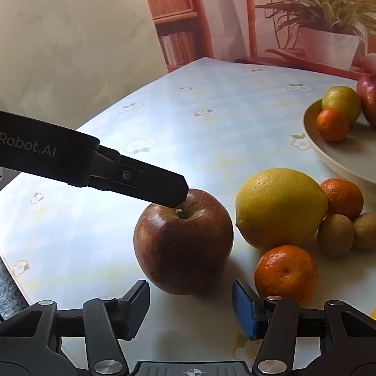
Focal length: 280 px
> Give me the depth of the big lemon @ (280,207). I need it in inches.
Measured from the camera, the big lemon @ (280,207) is 6.2 in away.
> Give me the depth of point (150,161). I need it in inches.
Measured from the camera, point (150,161) is 12.5 in away.
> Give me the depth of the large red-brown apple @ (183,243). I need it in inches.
Measured from the camera, the large red-brown apple @ (183,243) is 5.2 in away.
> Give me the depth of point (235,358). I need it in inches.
Measured from the camera, point (235,358) is 5.4 in away.
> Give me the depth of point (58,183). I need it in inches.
Measured from the camera, point (58,183) is 13.1 in away.
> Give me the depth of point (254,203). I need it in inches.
Measured from the camera, point (254,203) is 6.5 in away.
